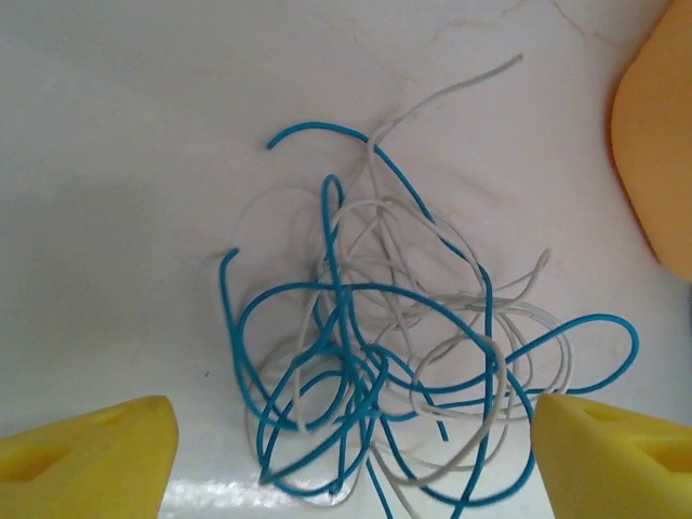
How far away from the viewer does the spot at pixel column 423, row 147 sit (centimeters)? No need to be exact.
16 centimeters or so.
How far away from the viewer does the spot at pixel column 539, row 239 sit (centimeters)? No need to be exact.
19 centimeters or so.
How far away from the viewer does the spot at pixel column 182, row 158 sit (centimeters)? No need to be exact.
11 centimeters or so.
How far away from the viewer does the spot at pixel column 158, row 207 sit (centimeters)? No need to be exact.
11 centimeters or so.
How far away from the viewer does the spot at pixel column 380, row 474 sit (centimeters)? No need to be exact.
16 centimeters or so.
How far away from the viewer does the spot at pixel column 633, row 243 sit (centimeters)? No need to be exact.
23 centimeters or so.
